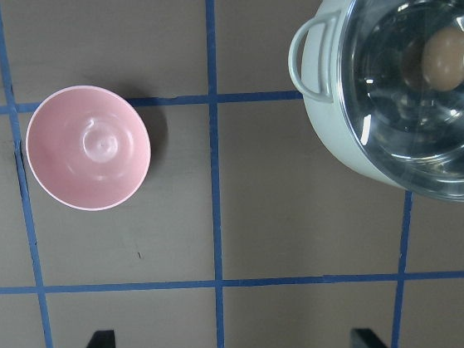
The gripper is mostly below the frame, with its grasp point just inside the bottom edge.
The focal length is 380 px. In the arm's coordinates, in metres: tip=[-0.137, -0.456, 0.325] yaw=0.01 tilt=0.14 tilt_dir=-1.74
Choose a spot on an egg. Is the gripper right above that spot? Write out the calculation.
Egg: pixel (442, 58)
Spot straight below the gripper: (217, 184)
Error right in the picture ≈ 0.213 m
Error up in the picture ≈ 0.139 m
Picture right, in the arm's axes = (cos(yaw), sin(yaw)) = (cos(0.01), sin(0.01)) = (1.000, 0.010)
Picture up, in the arm's axes = (-sin(yaw), cos(yaw)) = (-0.010, 1.000)
Move = error right * picture right + error up * picture up = 0.213 * (1.000, 0.010) + 0.139 * (-0.010, 1.000) = (0.212, 0.141) m
New position = tip + move = (-0.137, -0.456) + (0.212, 0.141) = (0.075, -0.315) m
Distance to move = sqrt(0.212^2 + 0.141^2) = 0.255 m
Lined up (within 0.02 m)? 0.255 >= 0.02, so no
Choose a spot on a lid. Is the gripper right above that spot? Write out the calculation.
Lid: pixel (402, 51)
Spot straight below the gripper: (217, 184)
Error right in the picture ≈ 0.184 m
Error up in the picture ≈ 0.147 m
Picture right, in the arm's axes = (cos(yaw), sin(yaw)) = (cos(0.01), sin(0.01)) = (1.000, 0.010)
Picture up, in the arm's axes = (-sin(yaw), cos(yaw)) = (-0.010, 1.000)
Move = error right * picture right + error up * picture up = 0.184 * (1.000, 0.010) + 0.147 * (-0.010, 1.000) = (0.183, 0.149) m
New position = tip + move = (-0.137, -0.456) + (0.183, 0.149) = (0.046, -0.307) m
Distance to move = sqrt(0.183^2 + 0.149^2) = 0.236 m
Lined up (within 0.02 m)? 0.236 >= 0.02, so no
